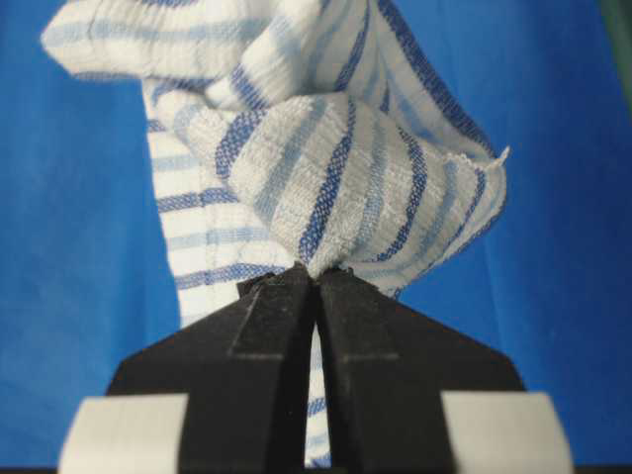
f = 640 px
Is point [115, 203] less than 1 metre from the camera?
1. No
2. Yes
2. Yes

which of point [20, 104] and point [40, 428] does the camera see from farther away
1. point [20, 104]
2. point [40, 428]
1. point [20, 104]

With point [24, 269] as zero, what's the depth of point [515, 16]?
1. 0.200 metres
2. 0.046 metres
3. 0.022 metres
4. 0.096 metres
4. 0.096 metres

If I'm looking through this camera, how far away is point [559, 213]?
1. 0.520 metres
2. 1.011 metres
1. 0.520 metres

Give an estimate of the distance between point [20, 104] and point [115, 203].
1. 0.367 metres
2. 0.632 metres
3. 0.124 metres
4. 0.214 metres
3. 0.124 metres

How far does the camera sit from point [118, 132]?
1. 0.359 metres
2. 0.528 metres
2. 0.528 metres

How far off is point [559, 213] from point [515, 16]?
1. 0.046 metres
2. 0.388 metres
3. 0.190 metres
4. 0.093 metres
3. 0.190 metres

